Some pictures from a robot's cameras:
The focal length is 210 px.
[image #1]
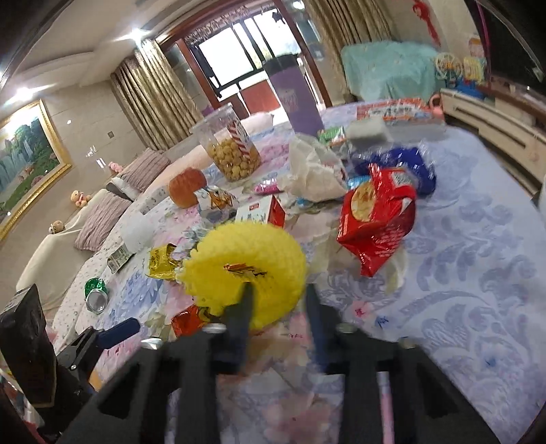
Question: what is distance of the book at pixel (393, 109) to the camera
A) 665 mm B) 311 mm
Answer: B

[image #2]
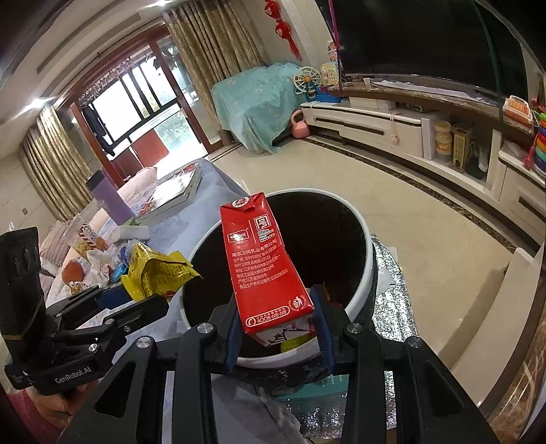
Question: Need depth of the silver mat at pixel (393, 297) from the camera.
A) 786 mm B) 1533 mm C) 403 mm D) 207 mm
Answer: C

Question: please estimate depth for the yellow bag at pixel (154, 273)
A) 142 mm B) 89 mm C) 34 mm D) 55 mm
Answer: A

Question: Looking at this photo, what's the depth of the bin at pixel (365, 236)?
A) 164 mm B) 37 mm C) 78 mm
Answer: A

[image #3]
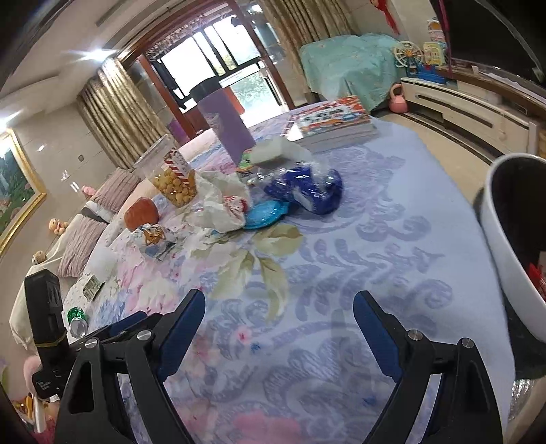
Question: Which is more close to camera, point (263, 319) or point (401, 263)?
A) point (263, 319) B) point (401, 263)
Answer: B

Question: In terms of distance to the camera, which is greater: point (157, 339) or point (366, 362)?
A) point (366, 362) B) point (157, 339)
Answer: A

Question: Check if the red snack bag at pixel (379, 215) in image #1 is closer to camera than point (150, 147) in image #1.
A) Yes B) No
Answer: A

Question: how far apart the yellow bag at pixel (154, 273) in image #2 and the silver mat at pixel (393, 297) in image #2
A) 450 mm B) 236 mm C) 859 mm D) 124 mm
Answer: A

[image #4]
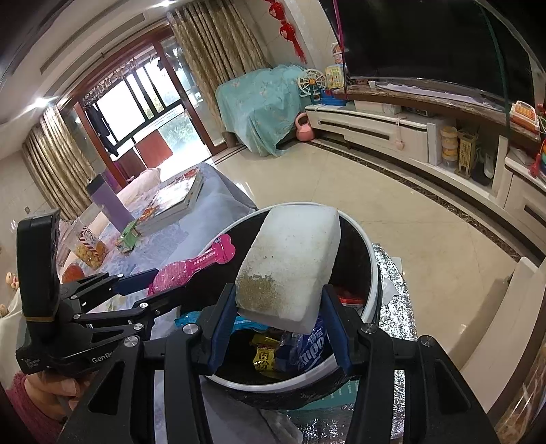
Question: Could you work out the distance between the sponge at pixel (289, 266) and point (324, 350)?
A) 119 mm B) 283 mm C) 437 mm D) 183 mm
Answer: A

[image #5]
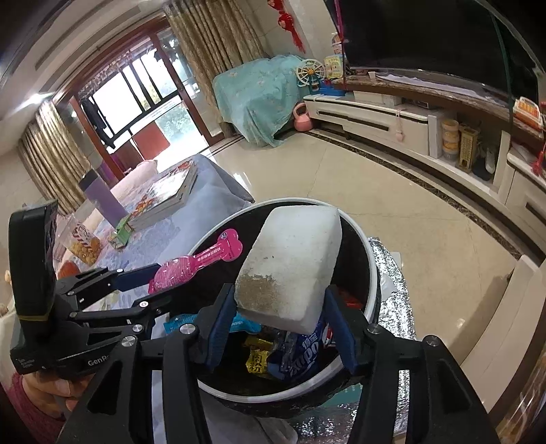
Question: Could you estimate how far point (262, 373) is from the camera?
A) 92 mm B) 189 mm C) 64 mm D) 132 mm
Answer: B

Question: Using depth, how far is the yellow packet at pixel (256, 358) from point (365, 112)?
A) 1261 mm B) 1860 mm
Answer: A

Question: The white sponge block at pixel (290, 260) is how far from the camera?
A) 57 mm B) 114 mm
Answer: B

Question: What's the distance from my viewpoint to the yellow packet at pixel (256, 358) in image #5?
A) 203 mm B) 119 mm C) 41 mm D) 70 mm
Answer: A

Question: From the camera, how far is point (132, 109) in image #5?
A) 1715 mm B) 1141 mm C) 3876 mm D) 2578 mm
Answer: D

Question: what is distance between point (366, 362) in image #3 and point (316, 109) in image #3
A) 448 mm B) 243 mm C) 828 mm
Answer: A

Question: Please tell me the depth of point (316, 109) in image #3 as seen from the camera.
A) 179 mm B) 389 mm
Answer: B

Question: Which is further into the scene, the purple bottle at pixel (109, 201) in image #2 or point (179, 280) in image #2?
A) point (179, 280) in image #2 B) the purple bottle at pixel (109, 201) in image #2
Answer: B

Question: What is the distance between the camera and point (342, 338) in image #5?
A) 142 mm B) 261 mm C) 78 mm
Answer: C

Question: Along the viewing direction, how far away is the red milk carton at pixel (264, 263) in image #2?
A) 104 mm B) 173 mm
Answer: A

